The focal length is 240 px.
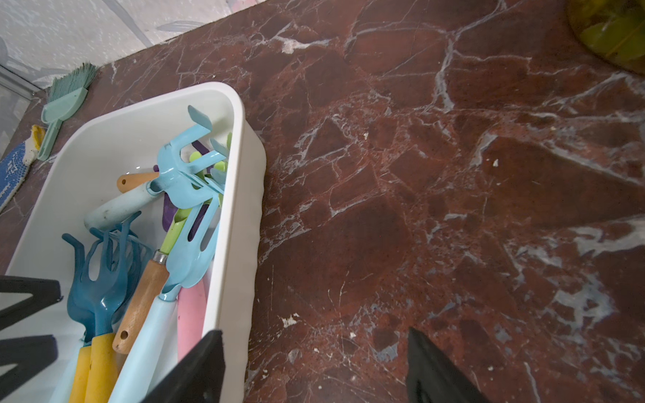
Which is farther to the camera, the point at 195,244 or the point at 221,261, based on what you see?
the point at 195,244

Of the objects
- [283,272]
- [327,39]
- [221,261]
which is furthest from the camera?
[327,39]

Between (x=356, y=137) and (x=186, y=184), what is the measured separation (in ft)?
0.550

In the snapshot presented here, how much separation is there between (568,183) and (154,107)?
348 millimetres

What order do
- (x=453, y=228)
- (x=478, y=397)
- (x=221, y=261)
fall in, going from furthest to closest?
(x=453, y=228) > (x=221, y=261) > (x=478, y=397)

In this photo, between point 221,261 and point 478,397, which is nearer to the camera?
point 478,397

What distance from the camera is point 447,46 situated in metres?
0.233

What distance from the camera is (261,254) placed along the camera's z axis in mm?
224

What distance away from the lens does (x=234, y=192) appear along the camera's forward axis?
0.164m

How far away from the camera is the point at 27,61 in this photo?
1.658ft

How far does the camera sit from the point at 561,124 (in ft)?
0.603

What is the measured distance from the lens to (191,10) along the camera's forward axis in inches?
15.98

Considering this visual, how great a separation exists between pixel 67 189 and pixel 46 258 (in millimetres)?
70

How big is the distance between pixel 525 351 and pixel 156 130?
0.362 metres

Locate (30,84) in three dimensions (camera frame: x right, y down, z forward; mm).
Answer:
(-705, -264, 554)

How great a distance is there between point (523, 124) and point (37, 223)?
1.482 feet

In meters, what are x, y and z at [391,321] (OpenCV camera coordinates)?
(0.048, 0.079, 0.176)

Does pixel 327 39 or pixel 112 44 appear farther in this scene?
pixel 112 44

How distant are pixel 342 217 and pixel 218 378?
5.65 inches

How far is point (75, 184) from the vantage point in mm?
264

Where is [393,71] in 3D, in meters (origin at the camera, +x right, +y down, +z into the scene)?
(0.069, -0.120, 0.243)

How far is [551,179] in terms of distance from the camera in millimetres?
174

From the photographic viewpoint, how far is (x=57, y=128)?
0.434 m
